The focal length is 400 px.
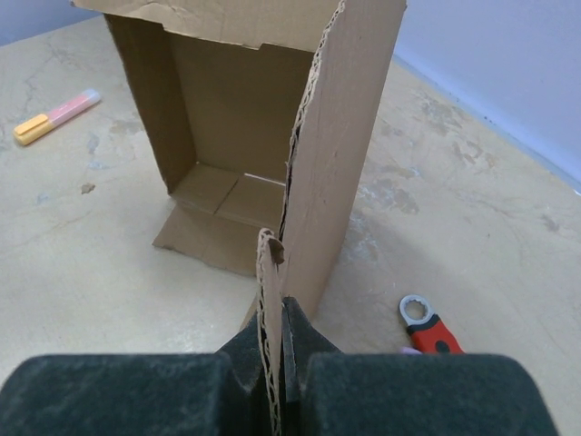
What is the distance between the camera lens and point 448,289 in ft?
1.301

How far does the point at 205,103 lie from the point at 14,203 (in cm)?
25.7

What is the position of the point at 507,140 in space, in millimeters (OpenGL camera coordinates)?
(287, 103, -524)

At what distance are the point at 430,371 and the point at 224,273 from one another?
37.6 centimetres

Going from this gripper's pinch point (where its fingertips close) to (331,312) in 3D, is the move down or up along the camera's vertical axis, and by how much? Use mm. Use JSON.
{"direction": "down", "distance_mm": 62}

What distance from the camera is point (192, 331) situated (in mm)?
364

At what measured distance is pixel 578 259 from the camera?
1.382 feet

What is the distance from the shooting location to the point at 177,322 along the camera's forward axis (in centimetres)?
36.9

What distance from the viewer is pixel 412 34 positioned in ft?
2.006

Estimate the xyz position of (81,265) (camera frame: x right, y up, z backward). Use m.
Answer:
(-0.215, -0.049, -0.399)

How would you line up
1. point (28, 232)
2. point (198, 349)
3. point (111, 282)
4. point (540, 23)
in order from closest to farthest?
point (198, 349) → point (111, 282) → point (28, 232) → point (540, 23)

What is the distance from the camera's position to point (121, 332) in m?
0.361

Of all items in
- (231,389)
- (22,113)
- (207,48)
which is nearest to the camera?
(231,389)

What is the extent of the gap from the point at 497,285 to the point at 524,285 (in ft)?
0.094

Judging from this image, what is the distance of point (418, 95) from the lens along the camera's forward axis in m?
0.566

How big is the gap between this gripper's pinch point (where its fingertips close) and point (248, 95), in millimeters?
257

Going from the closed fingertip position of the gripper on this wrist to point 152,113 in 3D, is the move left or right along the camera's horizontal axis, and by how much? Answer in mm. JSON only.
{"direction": "left", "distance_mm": 122}

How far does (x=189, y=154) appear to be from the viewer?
1.466 ft

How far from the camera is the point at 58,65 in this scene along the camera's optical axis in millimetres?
584

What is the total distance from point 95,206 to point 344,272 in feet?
0.937

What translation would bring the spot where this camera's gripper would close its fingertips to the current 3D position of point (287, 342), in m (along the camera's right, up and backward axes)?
(0.003, -0.001, 0.054)

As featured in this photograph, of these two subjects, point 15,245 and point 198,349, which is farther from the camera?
point 15,245

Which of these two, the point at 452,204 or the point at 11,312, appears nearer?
the point at 11,312

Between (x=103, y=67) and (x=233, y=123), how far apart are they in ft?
1.041

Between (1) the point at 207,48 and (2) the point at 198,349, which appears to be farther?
(2) the point at 198,349

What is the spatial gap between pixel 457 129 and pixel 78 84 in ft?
1.752

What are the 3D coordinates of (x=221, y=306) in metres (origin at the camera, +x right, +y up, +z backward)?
(-0.066, -0.086, -0.379)
